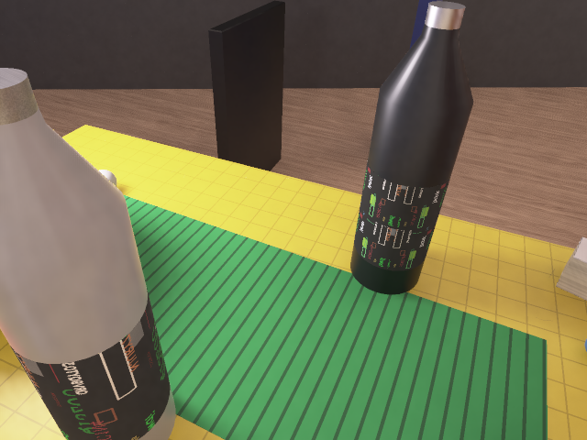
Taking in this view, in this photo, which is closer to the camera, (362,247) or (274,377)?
(274,377)

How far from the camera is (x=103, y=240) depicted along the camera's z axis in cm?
23.1

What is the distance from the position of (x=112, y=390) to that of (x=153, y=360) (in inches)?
1.41

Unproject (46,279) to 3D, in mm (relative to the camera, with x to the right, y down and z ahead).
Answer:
(-125, 30, 219)

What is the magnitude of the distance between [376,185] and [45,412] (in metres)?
0.38

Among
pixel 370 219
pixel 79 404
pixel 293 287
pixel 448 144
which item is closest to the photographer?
pixel 79 404

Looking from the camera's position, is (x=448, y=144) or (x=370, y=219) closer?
(x=448, y=144)

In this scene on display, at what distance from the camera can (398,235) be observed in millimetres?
465

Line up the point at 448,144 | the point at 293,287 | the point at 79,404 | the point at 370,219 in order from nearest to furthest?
the point at 79,404 < the point at 448,144 < the point at 370,219 < the point at 293,287

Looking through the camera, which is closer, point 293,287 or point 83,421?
point 83,421

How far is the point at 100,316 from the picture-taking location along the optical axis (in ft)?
0.82

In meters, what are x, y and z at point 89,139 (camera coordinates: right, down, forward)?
(-0.375, -0.147, 0.795)

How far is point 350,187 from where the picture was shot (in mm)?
2233

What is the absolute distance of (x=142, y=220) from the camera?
0.61m

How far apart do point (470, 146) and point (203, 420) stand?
2.62m

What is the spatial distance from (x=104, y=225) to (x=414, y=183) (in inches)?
11.60

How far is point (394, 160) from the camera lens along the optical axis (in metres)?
0.42

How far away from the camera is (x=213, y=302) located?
50.2cm

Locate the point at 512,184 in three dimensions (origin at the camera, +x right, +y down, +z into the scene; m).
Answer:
(1.173, -0.189, 2.319)

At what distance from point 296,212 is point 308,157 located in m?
1.85

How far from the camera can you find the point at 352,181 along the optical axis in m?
2.28

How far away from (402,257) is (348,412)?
0.573 feet

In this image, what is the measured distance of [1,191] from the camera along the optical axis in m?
0.20
